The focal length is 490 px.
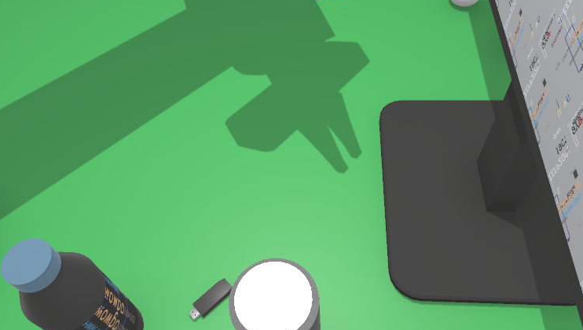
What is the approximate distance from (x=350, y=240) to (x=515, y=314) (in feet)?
0.481

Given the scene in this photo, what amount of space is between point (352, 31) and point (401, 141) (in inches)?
7.33

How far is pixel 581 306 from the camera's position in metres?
0.255

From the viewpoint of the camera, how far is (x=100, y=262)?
1.470 feet

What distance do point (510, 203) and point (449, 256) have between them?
0.073 metres

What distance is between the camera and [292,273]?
28.9cm

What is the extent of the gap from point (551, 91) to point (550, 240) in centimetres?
18.5

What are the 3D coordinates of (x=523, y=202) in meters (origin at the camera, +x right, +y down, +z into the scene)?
(0.212, 0.034, 0.445)

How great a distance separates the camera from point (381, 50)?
585 mm

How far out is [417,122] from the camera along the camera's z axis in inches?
19.90

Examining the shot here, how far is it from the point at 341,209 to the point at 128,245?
0.203m

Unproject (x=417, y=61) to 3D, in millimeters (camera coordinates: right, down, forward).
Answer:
(149, -122, 571)

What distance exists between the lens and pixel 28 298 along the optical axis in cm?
30.2

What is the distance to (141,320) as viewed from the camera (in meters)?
0.409

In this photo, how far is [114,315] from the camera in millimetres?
355

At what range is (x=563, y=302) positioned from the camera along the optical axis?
39.3 cm

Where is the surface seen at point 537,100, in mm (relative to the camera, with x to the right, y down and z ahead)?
(157, -41, 311)

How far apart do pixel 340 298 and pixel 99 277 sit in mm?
195
